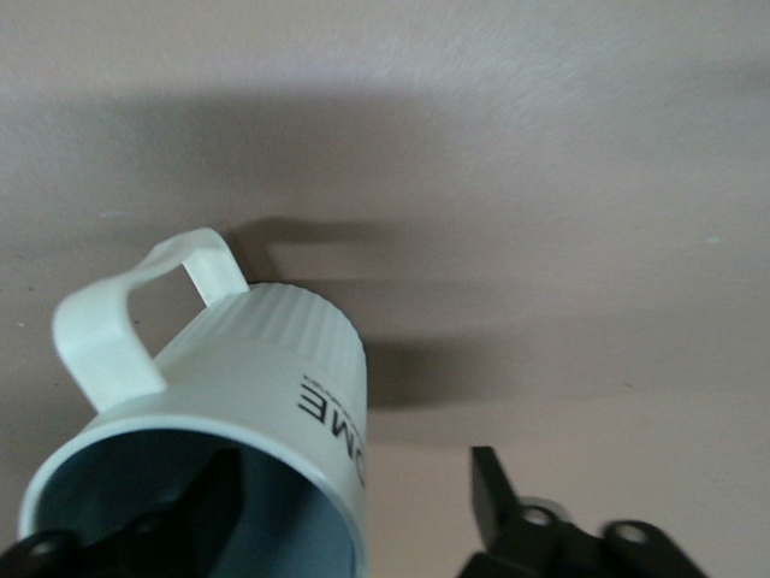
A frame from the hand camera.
**Question:** Left/right offset of the cup located at column 278, row 360 with respect to the end effector?
Options: right by 2.1 centimeters | left by 2.1 centimeters
**Answer:** left by 2.1 centimeters

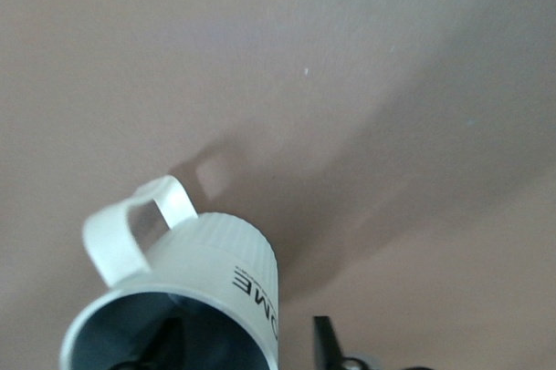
**Question:** Left/right offset of the cup located at column 216, row 257 with respect to the end effector? (in centimetres)
**Answer:** Left by 1.2 centimeters

